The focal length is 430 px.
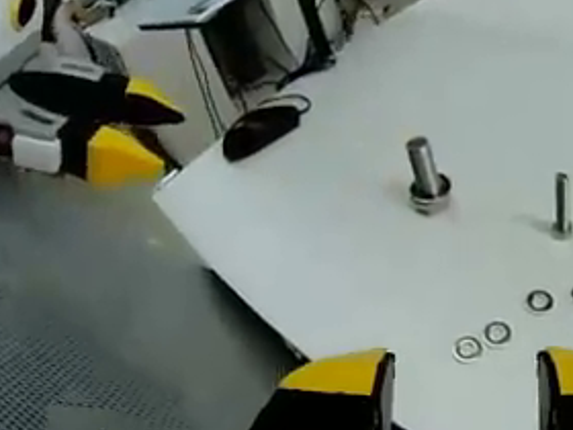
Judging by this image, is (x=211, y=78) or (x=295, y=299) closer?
(x=295, y=299)

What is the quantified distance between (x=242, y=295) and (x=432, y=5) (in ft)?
2.067

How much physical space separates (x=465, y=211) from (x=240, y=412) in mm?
251

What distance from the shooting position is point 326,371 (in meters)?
0.098

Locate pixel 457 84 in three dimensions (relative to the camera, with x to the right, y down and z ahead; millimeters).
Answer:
(203, -159, 478)

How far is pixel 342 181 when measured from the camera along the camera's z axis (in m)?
0.440

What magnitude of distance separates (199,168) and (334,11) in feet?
6.960

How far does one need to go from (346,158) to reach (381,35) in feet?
1.075

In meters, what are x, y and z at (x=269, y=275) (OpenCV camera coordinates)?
(-0.018, 0.054, 0.394)

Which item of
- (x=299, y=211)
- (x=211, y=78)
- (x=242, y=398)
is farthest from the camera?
(x=211, y=78)

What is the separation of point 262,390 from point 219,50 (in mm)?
2369

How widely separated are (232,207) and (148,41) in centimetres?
176.5

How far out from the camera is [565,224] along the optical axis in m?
0.273

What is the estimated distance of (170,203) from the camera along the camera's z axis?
559 mm

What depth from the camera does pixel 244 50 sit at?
254.9cm

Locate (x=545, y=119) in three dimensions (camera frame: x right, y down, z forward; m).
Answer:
(0.258, -0.096, 0.372)

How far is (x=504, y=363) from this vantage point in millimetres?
242

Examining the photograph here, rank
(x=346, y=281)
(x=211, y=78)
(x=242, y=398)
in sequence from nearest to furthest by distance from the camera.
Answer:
(x=242, y=398)
(x=346, y=281)
(x=211, y=78)

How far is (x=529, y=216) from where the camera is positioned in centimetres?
30.7

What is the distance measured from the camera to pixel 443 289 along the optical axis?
30.3 centimetres

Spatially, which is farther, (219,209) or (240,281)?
(219,209)

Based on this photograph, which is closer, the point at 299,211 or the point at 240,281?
the point at 240,281

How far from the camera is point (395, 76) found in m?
0.551
